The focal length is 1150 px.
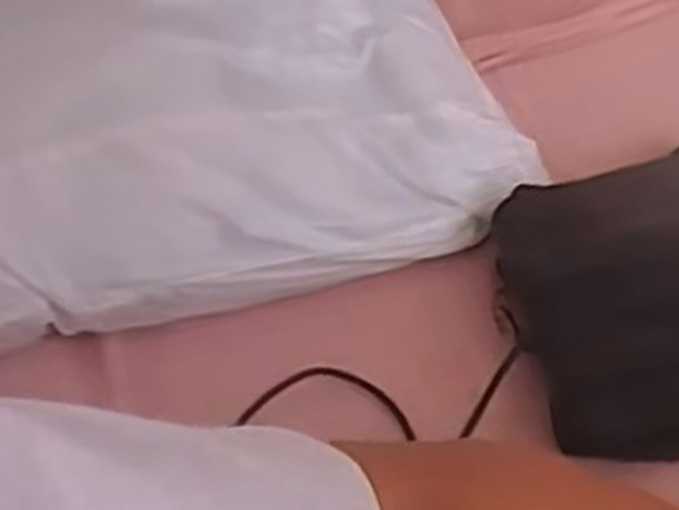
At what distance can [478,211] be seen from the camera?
797 millimetres

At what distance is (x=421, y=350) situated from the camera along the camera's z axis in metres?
0.795

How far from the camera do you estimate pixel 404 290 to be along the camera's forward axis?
2.611 ft

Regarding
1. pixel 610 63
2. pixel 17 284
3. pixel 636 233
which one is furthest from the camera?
pixel 610 63

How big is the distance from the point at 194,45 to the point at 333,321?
0.700 ft

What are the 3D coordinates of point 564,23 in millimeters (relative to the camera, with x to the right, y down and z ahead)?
(184, -191, 931)

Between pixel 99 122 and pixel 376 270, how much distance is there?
0.655ft

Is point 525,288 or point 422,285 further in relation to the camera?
point 422,285

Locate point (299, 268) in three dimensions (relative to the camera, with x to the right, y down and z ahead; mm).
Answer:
(-25, 9, 774)

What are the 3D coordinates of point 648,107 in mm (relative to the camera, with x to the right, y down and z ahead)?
(250, -120, 911)

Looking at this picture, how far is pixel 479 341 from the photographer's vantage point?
794mm

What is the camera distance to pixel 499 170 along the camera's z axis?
0.804 meters

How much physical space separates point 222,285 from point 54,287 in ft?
0.336

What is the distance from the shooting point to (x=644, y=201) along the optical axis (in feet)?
2.409

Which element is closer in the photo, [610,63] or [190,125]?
[190,125]

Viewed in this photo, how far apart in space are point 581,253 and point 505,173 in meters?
0.120

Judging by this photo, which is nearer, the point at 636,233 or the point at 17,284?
the point at 636,233

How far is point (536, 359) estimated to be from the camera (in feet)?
2.216

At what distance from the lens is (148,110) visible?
77.0cm

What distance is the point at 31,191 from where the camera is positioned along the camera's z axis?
2.516 feet

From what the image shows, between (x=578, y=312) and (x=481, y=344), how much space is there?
131mm

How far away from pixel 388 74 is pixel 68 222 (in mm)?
237

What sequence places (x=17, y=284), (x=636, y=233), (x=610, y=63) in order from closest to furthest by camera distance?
(x=636, y=233)
(x=17, y=284)
(x=610, y=63)
